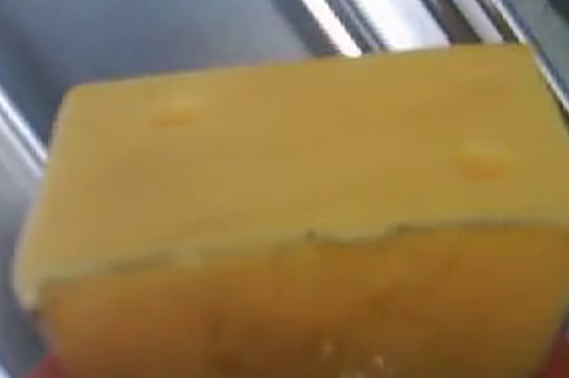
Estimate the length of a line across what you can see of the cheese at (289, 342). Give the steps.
Physical span ≈ 4.2 cm
Opposite edges: (65, 362), (562, 319)
Apparent span = √((562 - 65)² + (362 - 319)²) = 499 px
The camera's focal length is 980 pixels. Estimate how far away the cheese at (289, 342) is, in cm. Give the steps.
Distance from the camera = focal length × physical span / apparent span = 980 × 4.2 / 499 = 8.2 cm
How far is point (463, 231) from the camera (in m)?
0.078
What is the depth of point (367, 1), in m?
0.185
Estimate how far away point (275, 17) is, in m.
0.191
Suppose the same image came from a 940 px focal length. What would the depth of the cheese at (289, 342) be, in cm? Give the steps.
Distance from the camera = focal length × physical span / apparent span = 940 × 4.2 / 499 = 7.9 cm
